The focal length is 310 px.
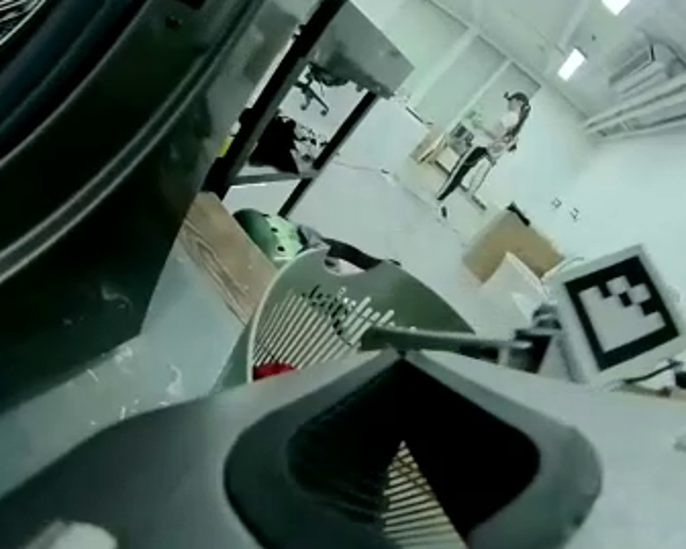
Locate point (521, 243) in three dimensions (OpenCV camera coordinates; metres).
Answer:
(1.357, -0.189, 2.099)

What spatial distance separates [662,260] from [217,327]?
2.120 metres

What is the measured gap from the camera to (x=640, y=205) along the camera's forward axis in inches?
67.68

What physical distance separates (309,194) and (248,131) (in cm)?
98.6

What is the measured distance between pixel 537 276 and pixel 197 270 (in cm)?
230.5

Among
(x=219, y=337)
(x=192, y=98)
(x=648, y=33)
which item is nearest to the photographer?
(x=192, y=98)

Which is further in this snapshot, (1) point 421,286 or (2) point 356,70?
(2) point 356,70

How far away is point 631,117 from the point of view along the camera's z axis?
7.420 ft

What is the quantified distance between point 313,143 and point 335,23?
1335 millimetres

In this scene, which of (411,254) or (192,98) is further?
(411,254)

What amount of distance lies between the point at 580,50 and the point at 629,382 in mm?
4016

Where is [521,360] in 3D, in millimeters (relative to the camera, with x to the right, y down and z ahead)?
(88, 48, 142)

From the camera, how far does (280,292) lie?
0.328 metres

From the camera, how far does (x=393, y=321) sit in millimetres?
421

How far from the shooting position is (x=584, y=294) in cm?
12.8

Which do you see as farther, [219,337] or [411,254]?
[411,254]

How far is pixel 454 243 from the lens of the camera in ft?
8.415

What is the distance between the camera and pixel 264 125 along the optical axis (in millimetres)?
643

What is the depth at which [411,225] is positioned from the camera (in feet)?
7.359

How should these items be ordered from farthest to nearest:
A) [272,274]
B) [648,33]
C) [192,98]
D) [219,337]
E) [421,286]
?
1. [648,33]
2. [272,274]
3. [219,337]
4. [421,286]
5. [192,98]

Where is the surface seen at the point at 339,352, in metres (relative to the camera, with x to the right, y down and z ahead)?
(-0.005, 0.104, 0.420)

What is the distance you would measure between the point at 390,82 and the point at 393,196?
165.8 centimetres

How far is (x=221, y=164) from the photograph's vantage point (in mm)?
707
